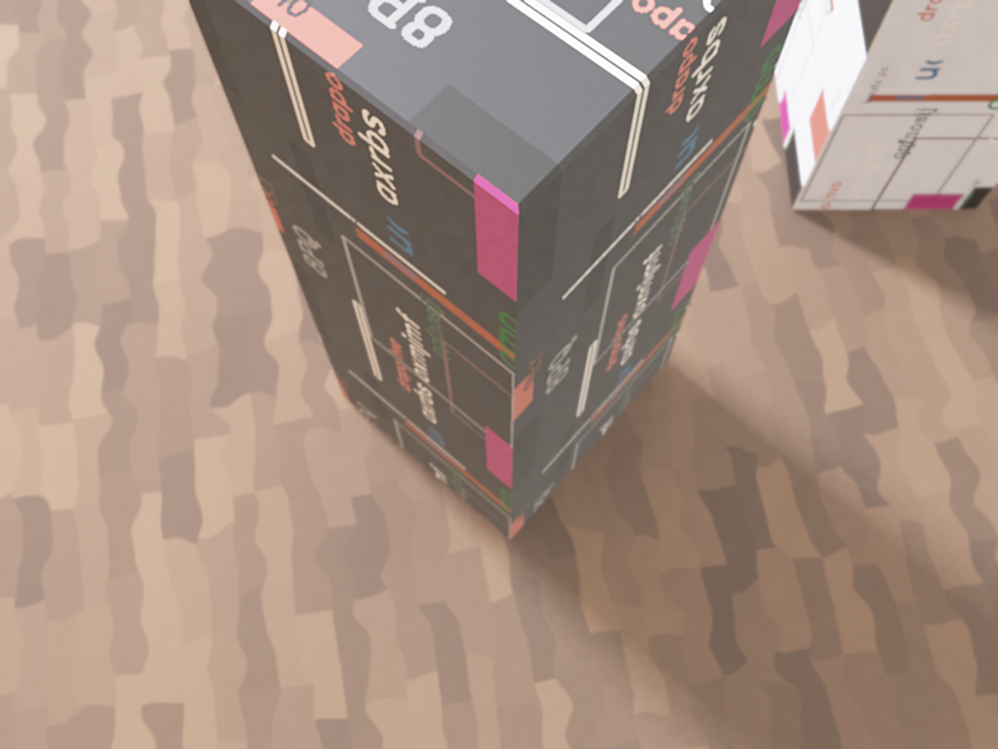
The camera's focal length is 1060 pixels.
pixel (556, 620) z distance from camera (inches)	12
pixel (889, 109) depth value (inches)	12
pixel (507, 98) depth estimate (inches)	6
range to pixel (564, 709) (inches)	12
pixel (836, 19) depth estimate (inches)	12
